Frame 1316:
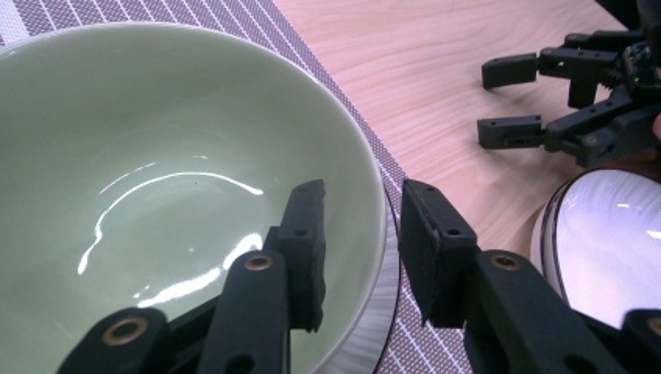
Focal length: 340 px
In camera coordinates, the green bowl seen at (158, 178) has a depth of 0.153 meters.
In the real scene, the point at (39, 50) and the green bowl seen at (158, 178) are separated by 0.071 meters, point to point.
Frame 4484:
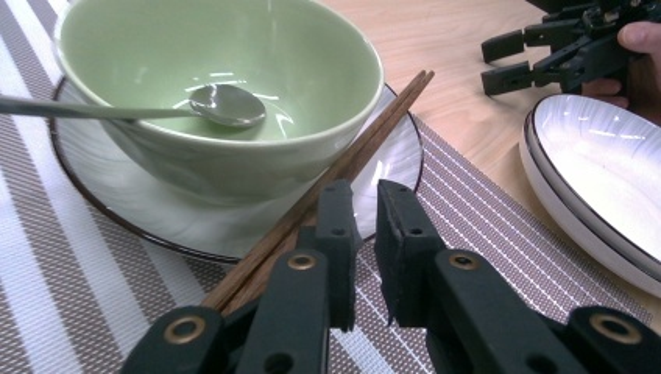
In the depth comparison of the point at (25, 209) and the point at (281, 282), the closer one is the point at (281, 282).
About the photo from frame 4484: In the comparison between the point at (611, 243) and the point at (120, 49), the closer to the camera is the point at (120, 49).
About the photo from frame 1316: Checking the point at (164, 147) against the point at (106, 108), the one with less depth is the point at (106, 108).
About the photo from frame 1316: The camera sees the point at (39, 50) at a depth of 0.090 meters.
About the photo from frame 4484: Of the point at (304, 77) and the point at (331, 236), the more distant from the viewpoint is the point at (304, 77).
